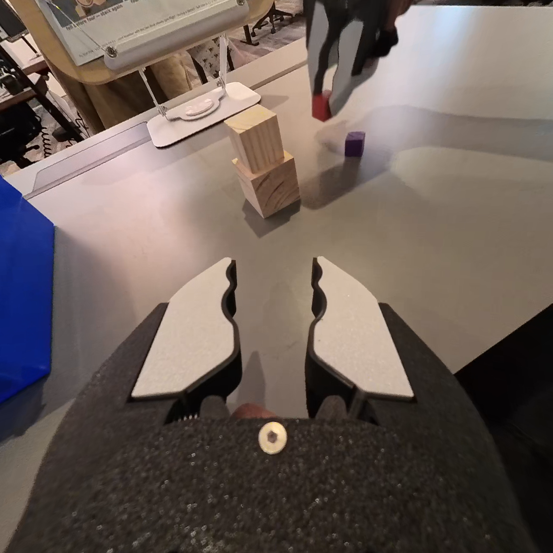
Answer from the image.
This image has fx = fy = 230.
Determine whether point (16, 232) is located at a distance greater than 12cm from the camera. yes
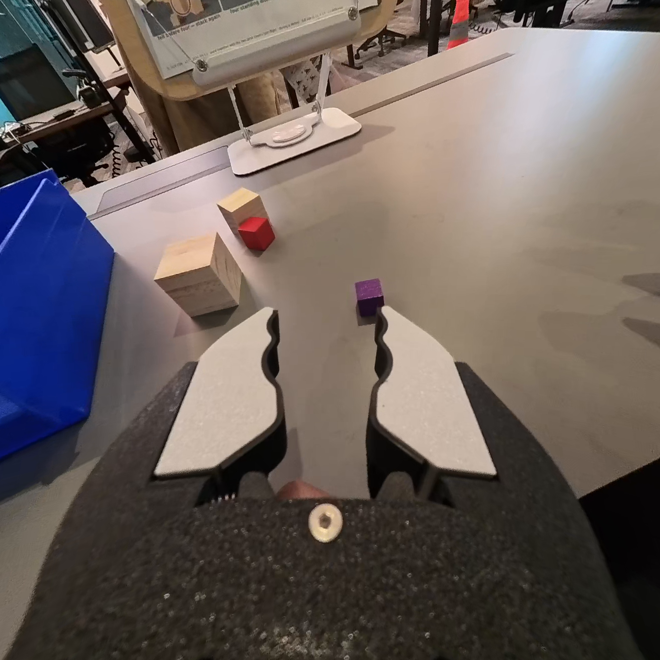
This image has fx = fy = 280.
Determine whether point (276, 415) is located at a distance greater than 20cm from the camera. no
